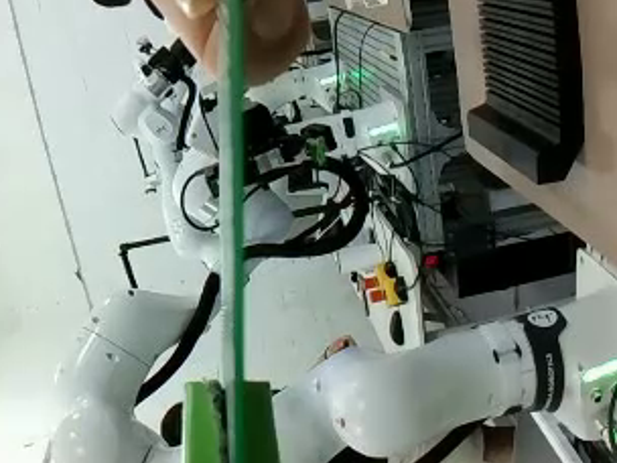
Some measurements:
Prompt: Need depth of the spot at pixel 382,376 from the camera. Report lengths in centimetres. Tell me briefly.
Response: The depth of the spot at pixel 382,376 is 79.4 cm.

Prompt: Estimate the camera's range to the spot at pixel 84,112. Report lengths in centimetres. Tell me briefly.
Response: Relative to the camera, the spot at pixel 84,112 sits at a depth of 486.4 cm.

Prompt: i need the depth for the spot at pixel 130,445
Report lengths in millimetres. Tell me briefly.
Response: The spot at pixel 130,445 lies at roughly 831 mm from the camera.

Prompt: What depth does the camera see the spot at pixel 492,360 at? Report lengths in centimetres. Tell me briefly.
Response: The spot at pixel 492,360 sits 83.7 cm from the camera.

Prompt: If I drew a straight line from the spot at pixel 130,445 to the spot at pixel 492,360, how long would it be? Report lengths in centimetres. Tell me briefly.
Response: Between the spot at pixel 130,445 and the spot at pixel 492,360, the distance is 44.1 cm.

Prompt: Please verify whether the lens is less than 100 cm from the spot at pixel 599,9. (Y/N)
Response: Y.

